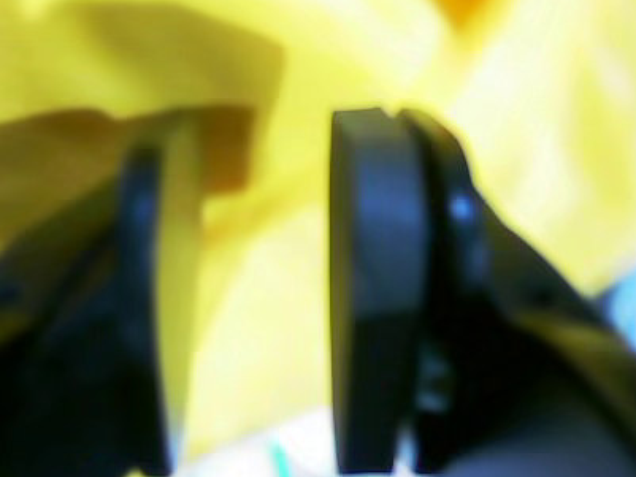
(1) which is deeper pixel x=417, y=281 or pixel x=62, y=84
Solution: pixel x=62, y=84
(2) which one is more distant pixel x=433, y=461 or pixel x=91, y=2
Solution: pixel x=91, y=2
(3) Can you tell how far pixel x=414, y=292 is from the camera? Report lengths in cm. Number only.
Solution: 9.2
